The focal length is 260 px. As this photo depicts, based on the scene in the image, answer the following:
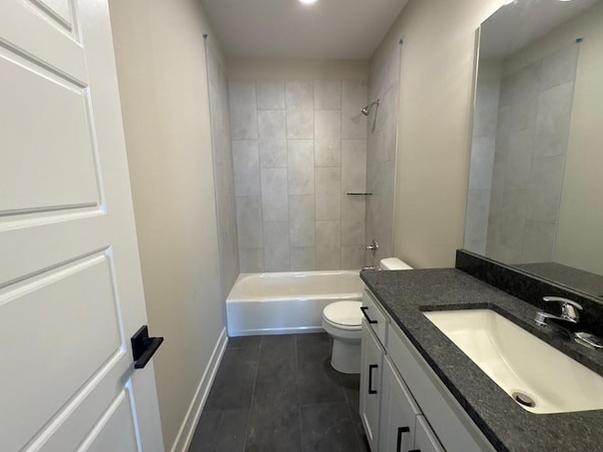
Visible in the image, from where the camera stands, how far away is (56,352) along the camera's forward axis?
491 mm

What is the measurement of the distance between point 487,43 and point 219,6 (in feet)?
5.69

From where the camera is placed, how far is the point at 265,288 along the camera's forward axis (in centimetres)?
293

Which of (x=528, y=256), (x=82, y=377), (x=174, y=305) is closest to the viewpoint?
(x=82, y=377)

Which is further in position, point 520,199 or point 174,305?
point 174,305

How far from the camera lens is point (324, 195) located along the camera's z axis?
291cm

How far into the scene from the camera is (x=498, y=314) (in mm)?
931

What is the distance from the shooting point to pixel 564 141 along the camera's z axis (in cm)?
88

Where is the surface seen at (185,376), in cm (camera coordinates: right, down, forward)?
(-64, 83, 143)

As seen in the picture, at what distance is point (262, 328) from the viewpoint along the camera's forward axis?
2423mm

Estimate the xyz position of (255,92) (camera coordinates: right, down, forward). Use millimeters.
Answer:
(-478, -1380, 2674)

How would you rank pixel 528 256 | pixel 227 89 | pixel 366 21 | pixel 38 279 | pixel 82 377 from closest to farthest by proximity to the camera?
pixel 38 279 < pixel 82 377 < pixel 528 256 < pixel 366 21 < pixel 227 89

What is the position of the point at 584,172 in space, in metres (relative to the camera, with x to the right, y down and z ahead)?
(0.91, -0.17, 0.82)

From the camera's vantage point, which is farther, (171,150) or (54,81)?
(171,150)

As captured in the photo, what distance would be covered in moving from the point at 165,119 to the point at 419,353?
144cm

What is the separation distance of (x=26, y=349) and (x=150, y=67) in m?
1.15

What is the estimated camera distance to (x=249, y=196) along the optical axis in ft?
9.41

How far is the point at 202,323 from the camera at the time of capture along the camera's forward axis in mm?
1725

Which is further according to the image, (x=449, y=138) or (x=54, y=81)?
(x=449, y=138)

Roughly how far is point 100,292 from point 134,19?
1067 millimetres

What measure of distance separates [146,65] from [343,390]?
2139mm

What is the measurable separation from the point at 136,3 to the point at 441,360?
165cm

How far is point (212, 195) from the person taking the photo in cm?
200
